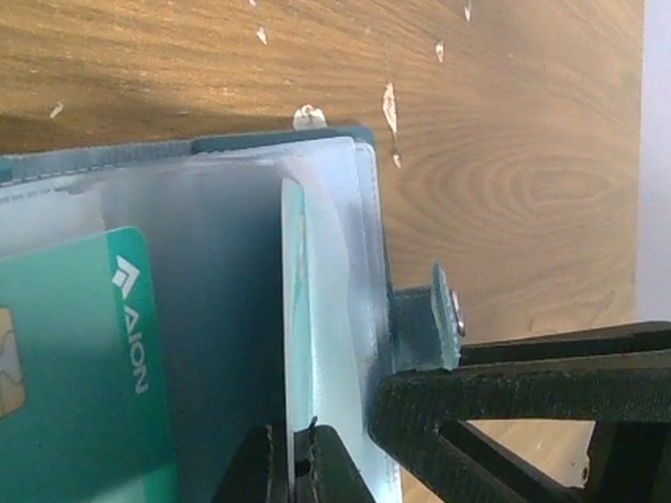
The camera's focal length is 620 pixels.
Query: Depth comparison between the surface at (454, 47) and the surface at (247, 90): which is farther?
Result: The surface at (454, 47)
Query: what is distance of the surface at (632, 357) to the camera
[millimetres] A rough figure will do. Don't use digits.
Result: One hundred twenty-nine millimetres
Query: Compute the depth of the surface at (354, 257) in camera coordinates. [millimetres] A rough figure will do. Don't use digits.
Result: One hundred forty-two millimetres
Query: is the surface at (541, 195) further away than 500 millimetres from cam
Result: No
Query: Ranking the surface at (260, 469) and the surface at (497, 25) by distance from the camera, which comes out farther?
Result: The surface at (497, 25)
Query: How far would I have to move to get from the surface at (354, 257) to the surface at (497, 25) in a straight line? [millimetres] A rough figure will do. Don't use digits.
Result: One hundred thirty millimetres
